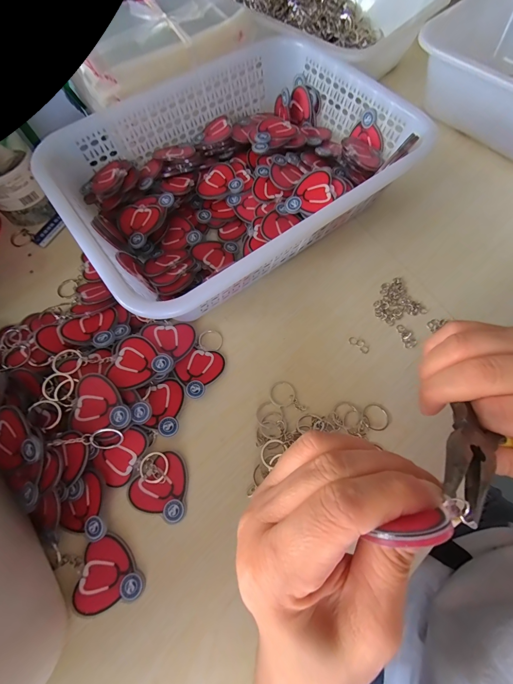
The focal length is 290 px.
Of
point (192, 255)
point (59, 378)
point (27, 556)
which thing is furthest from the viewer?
point (192, 255)

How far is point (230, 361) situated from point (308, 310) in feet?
0.325

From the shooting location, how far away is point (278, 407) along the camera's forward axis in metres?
0.274

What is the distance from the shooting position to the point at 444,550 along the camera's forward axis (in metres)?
0.332

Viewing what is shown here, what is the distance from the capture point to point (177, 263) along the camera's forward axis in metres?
0.306

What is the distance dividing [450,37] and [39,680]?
0.894 metres

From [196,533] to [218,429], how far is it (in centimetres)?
8.3

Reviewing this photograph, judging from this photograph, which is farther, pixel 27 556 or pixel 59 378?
pixel 59 378

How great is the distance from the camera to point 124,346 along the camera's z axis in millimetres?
271

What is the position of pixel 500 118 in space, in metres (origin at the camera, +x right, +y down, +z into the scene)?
(0.293, -0.269, 0.350)

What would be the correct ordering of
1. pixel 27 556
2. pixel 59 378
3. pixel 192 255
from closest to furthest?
pixel 27 556
pixel 59 378
pixel 192 255

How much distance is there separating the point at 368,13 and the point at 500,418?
0.693 metres

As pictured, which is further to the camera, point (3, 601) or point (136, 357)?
point (136, 357)

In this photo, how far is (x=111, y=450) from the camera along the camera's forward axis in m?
0.253

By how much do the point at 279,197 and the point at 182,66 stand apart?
0.188m

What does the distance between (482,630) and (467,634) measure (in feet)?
0.042

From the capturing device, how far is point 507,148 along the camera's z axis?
37.4 centimetres

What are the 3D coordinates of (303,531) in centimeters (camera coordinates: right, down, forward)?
(1.6, 6.3, 9.6)

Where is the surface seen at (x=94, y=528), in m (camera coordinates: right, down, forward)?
(-0.129, 0.149, 0.232)

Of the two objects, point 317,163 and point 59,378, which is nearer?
point 59,378

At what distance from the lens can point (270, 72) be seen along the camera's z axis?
1.249ft

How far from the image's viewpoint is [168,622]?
220mm

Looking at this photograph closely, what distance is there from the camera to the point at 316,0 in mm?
464
